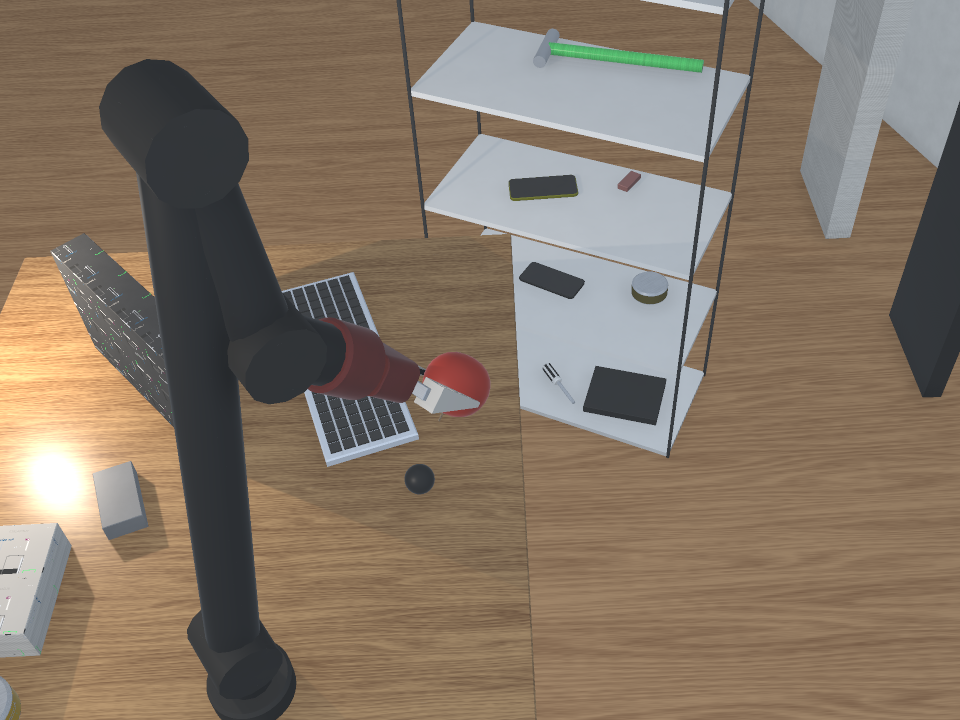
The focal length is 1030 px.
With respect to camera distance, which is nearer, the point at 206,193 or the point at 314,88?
the point at 206,193

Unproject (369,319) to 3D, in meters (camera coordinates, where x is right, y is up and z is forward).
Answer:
(-0.168, 0.062, 1.569)

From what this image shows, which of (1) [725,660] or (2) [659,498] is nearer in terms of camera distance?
(1) [725,660]

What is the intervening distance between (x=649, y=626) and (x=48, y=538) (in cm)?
132.5

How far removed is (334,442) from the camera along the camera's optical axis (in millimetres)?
1405

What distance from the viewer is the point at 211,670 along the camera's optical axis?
3.515 ft

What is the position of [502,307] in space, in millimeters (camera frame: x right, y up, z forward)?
(35, 81, 1592)

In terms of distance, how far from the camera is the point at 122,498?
1.34 metres

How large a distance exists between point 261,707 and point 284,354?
506mm

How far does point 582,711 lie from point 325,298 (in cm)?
103.0

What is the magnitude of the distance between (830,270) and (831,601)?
107.0 centimetres

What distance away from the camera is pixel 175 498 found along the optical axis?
1.38 meters

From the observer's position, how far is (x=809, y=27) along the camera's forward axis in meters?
3.64

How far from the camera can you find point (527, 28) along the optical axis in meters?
3.91

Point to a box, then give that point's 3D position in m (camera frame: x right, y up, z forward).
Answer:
(119,500), at (-0.469, -0.183, 1.343)

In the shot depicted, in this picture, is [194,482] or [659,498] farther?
[659,498]

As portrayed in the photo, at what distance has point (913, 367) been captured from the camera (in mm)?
2624

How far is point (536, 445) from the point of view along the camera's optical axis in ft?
8.34
